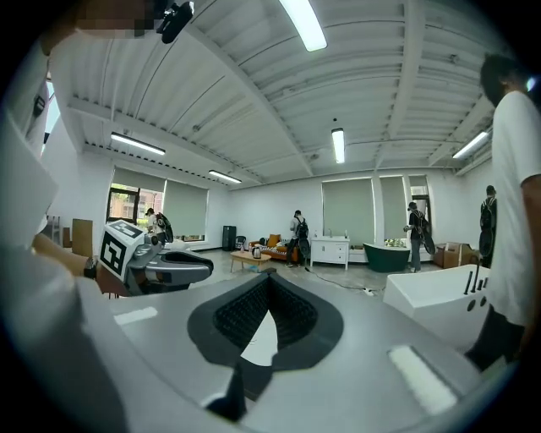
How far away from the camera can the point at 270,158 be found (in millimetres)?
3306

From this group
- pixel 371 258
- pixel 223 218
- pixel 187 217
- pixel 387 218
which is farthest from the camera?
pixel 223 218

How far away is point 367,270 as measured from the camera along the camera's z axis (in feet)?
8.679

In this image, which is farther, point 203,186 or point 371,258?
point 203,186

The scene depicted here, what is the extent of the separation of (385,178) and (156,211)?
743.5 cm

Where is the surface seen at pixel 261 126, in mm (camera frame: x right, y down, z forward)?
(-147, -1577, 2095)

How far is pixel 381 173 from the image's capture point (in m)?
3.041

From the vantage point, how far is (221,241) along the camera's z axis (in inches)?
216.27

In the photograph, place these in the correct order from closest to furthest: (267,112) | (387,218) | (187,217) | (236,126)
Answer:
(267,112) → (236,126) → (387,218) → (187,217)

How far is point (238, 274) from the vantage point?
9.143 feet

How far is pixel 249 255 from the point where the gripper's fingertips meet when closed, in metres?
2.881

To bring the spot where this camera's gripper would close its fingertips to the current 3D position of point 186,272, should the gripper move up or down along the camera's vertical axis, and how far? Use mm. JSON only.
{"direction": "down", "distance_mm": 39}

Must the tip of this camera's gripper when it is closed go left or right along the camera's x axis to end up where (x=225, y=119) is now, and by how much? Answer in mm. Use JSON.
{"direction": "left", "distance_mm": 766}

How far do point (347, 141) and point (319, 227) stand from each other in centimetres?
256.2

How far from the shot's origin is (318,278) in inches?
98.98

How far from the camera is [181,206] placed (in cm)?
419.0

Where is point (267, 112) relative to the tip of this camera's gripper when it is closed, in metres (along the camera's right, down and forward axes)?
(-0.022, -1.456, 1.436)

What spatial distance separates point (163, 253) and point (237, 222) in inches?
213.79

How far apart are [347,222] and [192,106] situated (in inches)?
182.23

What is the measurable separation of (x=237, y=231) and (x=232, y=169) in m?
2.823

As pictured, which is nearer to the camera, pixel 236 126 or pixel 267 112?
pixel 267 112

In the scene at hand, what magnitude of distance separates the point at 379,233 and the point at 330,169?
7.977 ft

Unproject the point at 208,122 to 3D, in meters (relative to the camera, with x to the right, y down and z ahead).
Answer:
(-1.104, -1.619, 1.893)

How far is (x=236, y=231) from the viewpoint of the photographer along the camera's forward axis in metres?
5.476

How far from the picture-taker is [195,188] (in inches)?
182.39

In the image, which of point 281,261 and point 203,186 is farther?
point 203,186

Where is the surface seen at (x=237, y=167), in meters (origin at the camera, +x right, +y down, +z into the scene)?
(-0.987, -1.364, 3.695)
